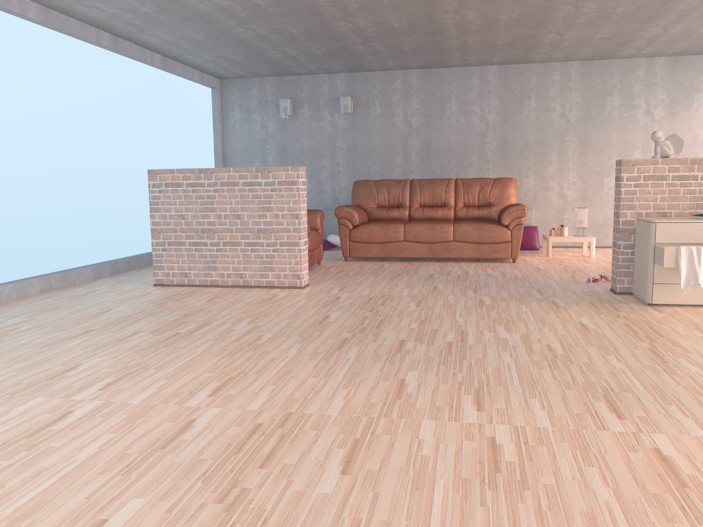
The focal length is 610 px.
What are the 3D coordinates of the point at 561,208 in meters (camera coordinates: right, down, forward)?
(2.86, -0.75, 8.28)

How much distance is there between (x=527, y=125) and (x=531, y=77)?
639 mm

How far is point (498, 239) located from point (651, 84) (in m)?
3.24

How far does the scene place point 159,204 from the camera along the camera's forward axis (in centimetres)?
546

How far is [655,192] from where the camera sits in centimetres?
466

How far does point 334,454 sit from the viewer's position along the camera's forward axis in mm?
2017

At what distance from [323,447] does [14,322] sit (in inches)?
118

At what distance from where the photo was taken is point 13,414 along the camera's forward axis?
7.94 feet

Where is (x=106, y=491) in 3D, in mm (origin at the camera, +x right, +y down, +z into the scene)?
(-720, 672, 1792)

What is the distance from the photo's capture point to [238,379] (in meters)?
2.82

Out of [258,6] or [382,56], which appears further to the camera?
[382,56]

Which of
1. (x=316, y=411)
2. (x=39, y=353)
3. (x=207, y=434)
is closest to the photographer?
(x=207, y=434)

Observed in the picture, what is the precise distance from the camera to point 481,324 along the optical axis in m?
3.86

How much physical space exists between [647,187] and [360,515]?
13.0 ft

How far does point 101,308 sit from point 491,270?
3754 millimetres

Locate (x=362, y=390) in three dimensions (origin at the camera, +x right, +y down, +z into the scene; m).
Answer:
(0.05, 0.55, 2.64)

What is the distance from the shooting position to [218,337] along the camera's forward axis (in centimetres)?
363

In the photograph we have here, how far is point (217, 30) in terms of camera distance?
20.3 ft

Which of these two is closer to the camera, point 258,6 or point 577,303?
point 577,303

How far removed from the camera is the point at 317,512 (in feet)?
5.45

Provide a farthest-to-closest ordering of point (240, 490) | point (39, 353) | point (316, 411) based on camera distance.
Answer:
point (39, 353) > point (316, 411) > point (240, 490)

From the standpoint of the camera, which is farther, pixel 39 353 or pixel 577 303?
pixel 577 303

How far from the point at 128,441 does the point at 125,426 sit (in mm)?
151
